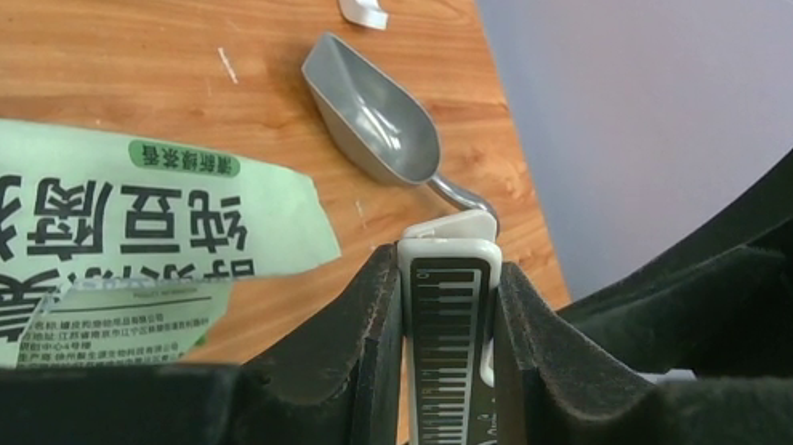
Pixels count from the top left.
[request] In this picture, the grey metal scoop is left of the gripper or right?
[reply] left
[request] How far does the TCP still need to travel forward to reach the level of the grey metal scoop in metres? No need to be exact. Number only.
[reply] 0.30
